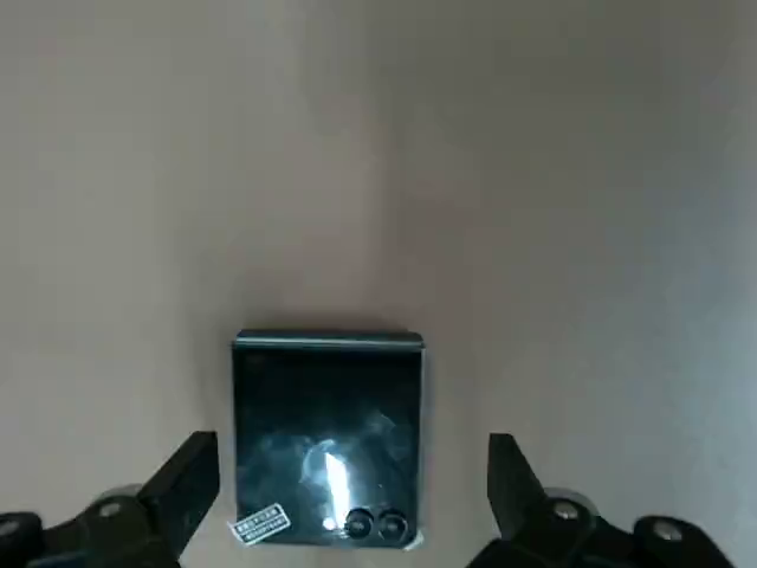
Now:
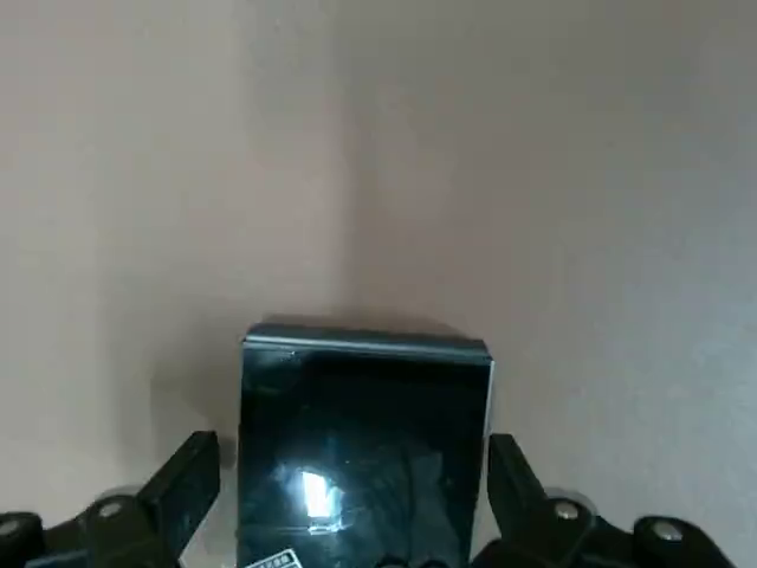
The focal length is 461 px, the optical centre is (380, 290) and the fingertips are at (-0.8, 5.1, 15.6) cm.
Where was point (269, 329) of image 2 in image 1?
[252, 332]
